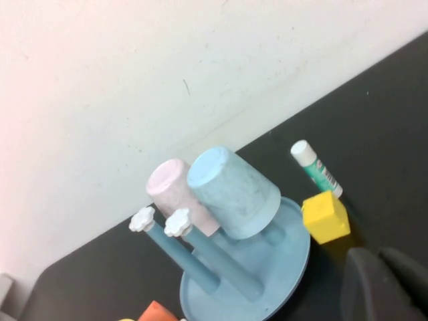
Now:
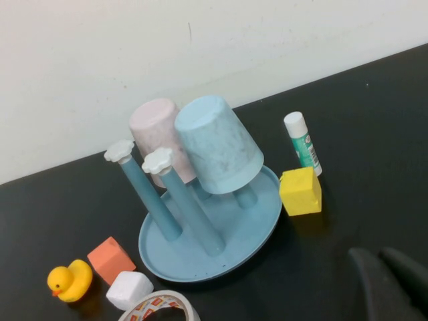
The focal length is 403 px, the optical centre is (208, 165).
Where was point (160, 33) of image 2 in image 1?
[159, 95]
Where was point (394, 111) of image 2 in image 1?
[398, 115]
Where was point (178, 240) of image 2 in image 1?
[218, 291]
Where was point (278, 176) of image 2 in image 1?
[300, 206]
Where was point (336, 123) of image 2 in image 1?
[345, 139]
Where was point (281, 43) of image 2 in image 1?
[273, 75]
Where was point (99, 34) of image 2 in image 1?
[103, 110]
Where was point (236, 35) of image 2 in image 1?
[228, 78]
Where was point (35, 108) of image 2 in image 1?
[62, 190]
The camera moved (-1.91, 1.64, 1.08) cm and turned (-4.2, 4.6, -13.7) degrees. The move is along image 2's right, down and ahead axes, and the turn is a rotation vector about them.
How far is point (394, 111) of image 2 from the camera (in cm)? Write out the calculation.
In image 1: (398, 115)
Lens distortion: small
Without the rotation = (398, 115) rotated by (4.2, -4.6, 13.7) degrees = (371, 129)
Parallax in x = 371 - 394 = -23 px
Pixels from centre = 371 - 208 = 163 px
Depth = (focal length * move right - pixels from centre * move ahead) / parallax = (403 * (-1.91) - 163 * 1.08) / (-23) = (-769.73 - 176.04) / (-23) = -945.77 / (-23) = 41.1 cm
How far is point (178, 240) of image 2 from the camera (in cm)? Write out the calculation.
In image 1: (218, 291)
Lens distortion: small
Without the rotation = (218, 291) rotated by (4.2, -4.6, 13.7) degrees = (160, 255)
Parallax in x = 160 - 178 = -18 px
Pixels from centre = 160 - 208 = -48 px
Depth = (focal length * move right - pixels from centre * move ahead) / parallax = (403 * (-1.91) - (-48) * 1.08) / (-18) = (-769.73 - (-51.84)) / (-18) = -717.89 / (-18) = 39.9 cm
